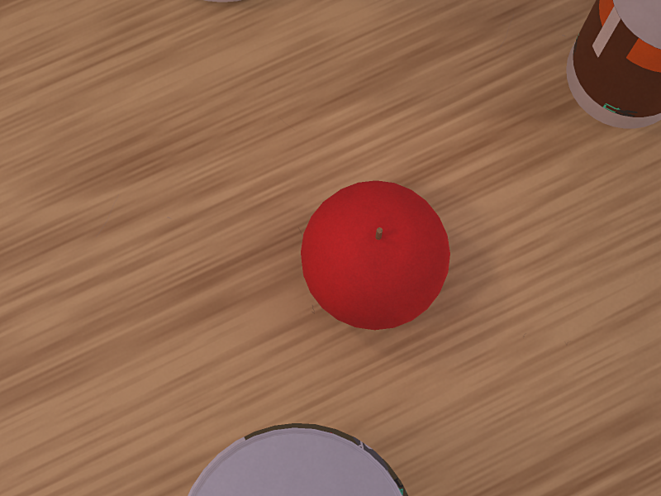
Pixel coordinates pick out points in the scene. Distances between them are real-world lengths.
Work out how far pixel (202, 104) is from pixel (620, 148).
0.206 m
Is pixel (411, 220) nearer than 0.6 m to the camera or not? Yes or no?
yes
Who's closer to the camera, pixel (606, 30) or pixel (278, 426)?
pixel (278, 426)
Work out whether pixel (620, 148) or pixel (328, 248) is the more distant one.
pixel (620, 148)
If you measured straight from pixel (328, 248) to pixel (606, 30) with a ruler, what would you get?
0.153 m
Pixel (278, 426) to pixel (417, 21), how far?
0.257 m
Depth to pixel (417, 21), please.
0.532 m
